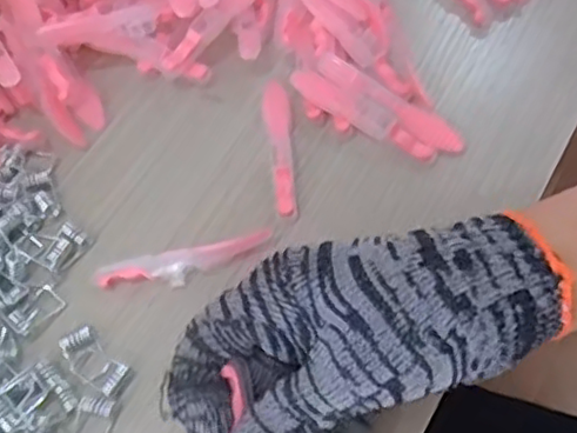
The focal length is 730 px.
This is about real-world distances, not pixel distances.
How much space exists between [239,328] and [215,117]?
5.44 inches

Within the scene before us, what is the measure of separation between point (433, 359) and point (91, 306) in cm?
15.7

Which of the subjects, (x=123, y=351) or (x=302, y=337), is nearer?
(x=302, y=337)

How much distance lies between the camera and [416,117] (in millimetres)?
347

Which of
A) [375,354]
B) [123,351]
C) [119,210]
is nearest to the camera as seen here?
[375,354]

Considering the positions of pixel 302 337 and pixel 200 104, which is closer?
pixel 302 337

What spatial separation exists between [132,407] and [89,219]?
95 mm

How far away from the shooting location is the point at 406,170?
343 millimetres

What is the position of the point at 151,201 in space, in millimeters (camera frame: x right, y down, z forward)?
(-66, -7, 349)

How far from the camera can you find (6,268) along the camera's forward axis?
31.6 centimetres

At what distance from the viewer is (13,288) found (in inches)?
12.40

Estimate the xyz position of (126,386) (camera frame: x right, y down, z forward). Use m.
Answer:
(-0.066, 0.069, 0.299)

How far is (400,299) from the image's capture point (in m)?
0.233

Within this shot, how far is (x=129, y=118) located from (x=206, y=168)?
48 mm

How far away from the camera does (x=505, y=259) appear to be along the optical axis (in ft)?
0.775

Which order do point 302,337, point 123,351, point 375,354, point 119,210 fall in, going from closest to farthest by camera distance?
point 375,354 → point 302,337 → point 123,351 → point 119,210

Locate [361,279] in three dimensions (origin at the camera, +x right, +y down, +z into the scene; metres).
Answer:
(0.024, 0.021, 0.240)

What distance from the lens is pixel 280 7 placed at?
37.6cm

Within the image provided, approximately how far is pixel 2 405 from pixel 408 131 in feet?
0.697

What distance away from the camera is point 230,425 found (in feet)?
0.835

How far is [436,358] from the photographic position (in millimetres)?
230

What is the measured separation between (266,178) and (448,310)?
13.6 centimetres

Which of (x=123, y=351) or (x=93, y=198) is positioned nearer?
(x=123, y=351)
